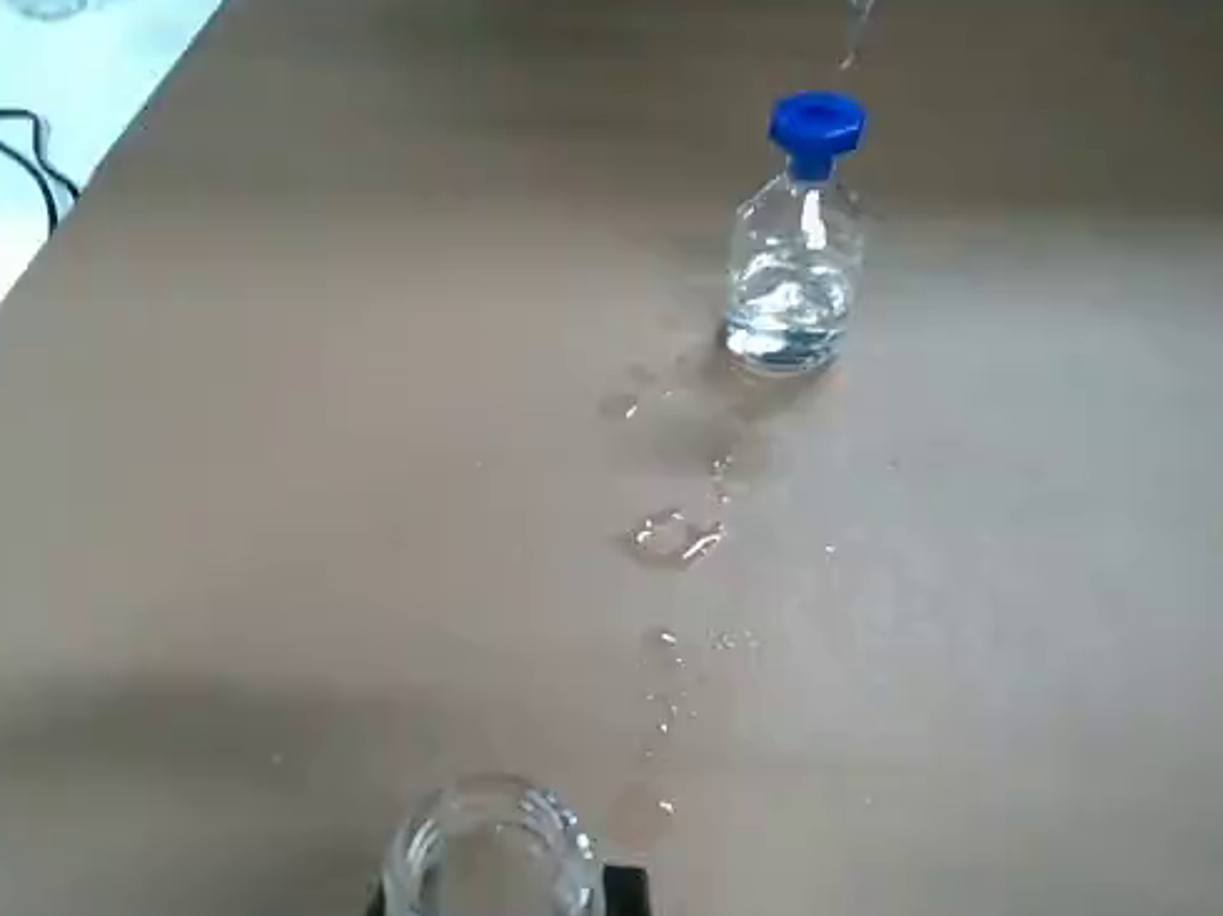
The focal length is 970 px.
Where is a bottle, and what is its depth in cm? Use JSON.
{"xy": [797, 233], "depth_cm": 40.2}
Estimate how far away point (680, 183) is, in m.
0.55
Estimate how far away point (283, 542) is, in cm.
39.4
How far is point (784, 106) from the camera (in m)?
0.38
